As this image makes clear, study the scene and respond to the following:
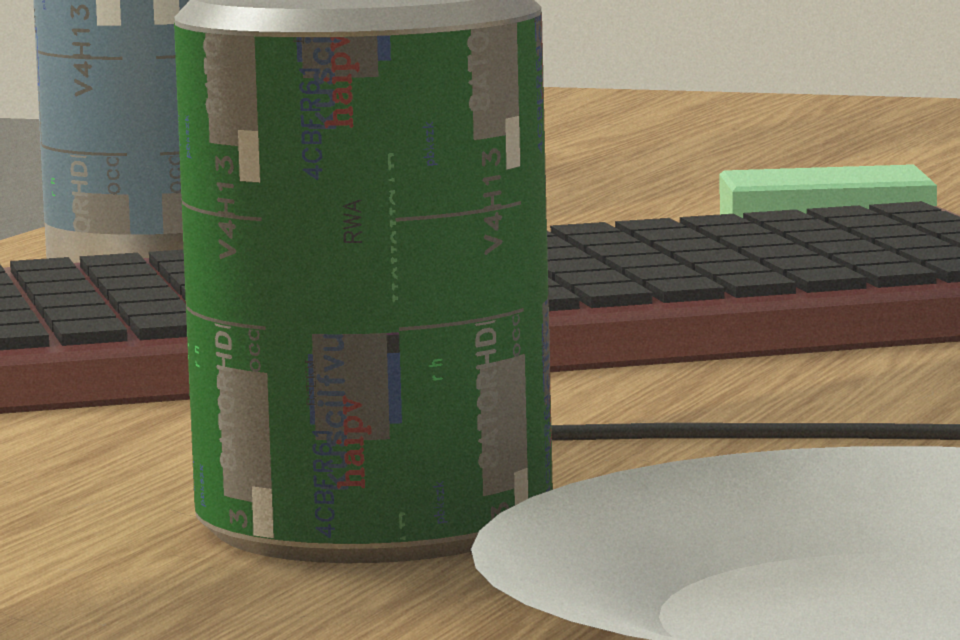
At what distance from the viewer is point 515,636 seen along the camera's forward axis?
2.125 ft

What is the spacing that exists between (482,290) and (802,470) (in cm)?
7.3

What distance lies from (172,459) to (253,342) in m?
0.11

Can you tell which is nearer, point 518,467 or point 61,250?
point 518,467

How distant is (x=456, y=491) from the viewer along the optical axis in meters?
0.70

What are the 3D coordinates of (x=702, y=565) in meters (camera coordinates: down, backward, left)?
(0.047, -0.673, -0.042)

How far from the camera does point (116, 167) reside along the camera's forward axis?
39.83 inches

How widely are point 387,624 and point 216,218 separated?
0.306ft

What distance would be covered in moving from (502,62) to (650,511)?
9.2cm

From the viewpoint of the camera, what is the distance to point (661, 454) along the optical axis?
2.591ft

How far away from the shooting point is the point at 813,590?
65.8cm

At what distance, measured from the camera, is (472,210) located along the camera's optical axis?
693 mm

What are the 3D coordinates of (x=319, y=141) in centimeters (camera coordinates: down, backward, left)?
(-3.4, -68.3, 3.1)

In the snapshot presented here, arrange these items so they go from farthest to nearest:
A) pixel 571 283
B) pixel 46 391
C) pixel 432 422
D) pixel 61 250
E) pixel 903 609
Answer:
1. pixel 61 250
2. pixel 571 283
3. pixel 46 391
4. pixel 432 422
5. pixel 903 609

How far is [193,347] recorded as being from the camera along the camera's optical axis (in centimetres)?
71.5

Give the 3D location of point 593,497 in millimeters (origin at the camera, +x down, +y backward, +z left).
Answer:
(34, -684, -22)

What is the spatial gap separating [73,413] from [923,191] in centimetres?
30.6

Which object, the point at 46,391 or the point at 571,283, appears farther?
the point at 571,283

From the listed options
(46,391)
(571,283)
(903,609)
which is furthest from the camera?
(571,283)

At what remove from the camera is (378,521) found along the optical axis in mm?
697

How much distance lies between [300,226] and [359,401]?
0.04m

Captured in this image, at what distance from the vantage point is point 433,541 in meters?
0.70
